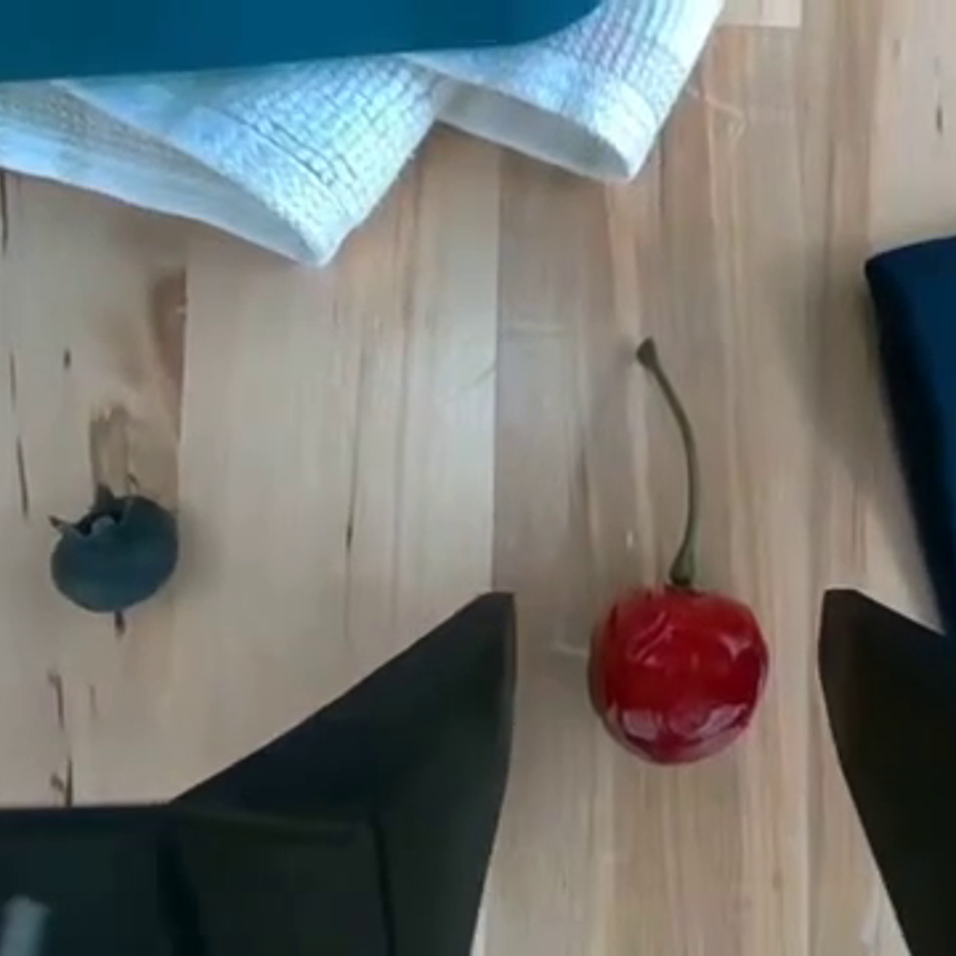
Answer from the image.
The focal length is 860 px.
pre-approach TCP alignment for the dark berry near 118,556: Left 7.2cm; up 0.8cm
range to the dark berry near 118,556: 10.9cm
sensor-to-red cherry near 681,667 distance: 10.4cm
